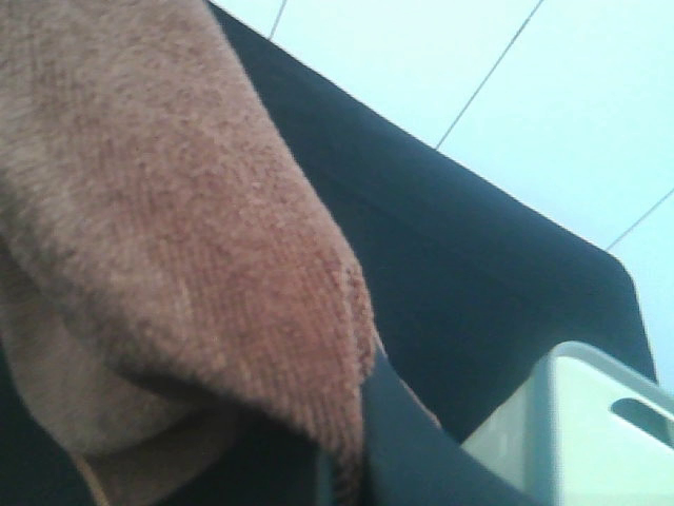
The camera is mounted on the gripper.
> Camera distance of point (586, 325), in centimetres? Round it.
Point (586, 325) sits about 64 cm away.
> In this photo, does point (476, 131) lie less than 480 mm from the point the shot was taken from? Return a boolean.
False
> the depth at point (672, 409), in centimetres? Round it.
Maybe 40 cm.
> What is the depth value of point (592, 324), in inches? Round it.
Point (592, 324) sits about 25 in away.
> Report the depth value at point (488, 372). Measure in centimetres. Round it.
Point (488, 372) sits about 55 cm away.
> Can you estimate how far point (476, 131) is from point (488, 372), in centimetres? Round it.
Just about 34 cm.
